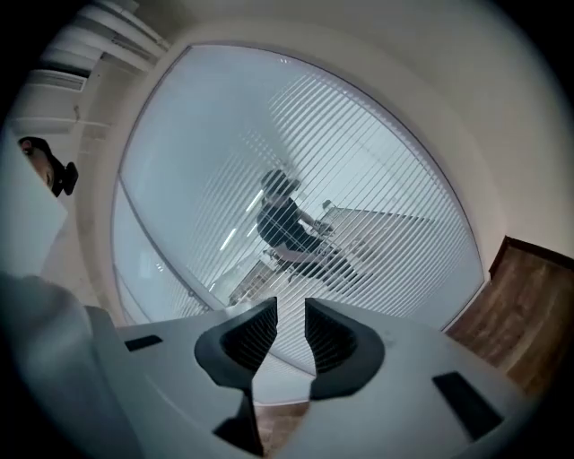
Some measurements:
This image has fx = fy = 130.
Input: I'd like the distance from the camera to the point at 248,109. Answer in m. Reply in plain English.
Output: Measured from the camera, the point at 248,109 is 0.354 meters away.
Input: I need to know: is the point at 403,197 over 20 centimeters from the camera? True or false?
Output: true
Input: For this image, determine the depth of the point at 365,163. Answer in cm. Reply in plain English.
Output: Relative to the camera, the point at 365,163 sits at a depth of 35.0 centimeters.
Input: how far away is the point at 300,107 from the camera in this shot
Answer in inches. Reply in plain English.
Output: The distance between the lens and the point at 300,107 is 13.3 inches.
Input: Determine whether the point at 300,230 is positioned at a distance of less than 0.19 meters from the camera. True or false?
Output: false
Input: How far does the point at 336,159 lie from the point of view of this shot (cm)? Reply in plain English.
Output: The estimated depth of the point at 336,159 from the camera is 36.0 centimeters.
